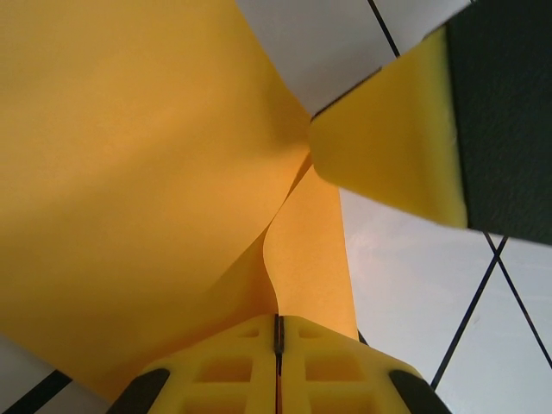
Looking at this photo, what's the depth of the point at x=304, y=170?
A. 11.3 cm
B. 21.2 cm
A. 11.3 cm
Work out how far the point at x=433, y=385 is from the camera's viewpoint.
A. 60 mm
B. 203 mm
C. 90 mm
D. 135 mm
D. 135 mm
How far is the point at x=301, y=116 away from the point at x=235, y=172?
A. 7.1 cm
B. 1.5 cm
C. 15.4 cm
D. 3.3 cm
D. 3.3 cm
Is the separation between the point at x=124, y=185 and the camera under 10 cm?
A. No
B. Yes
B. Yes
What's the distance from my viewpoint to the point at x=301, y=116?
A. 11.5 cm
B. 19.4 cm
A. 11.5 cm
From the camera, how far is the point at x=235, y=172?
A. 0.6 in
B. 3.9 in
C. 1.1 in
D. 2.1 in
B. 3.9 in
